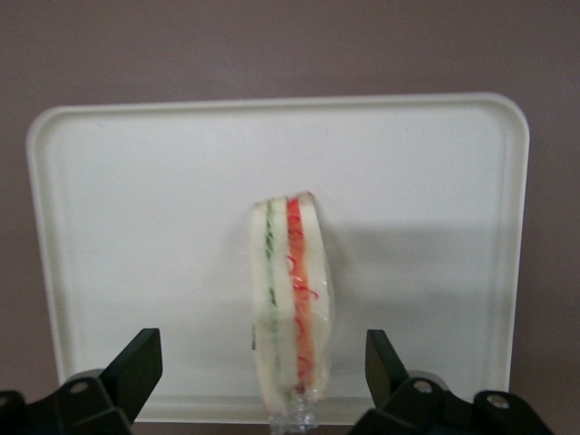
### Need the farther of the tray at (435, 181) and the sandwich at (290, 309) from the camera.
The tray

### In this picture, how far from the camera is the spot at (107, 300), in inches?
12 inches

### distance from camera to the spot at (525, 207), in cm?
27 centimetres

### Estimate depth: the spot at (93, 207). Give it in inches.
11 inches

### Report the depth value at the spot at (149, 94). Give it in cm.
28 centimetres

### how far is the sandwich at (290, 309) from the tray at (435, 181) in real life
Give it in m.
0.15 metres

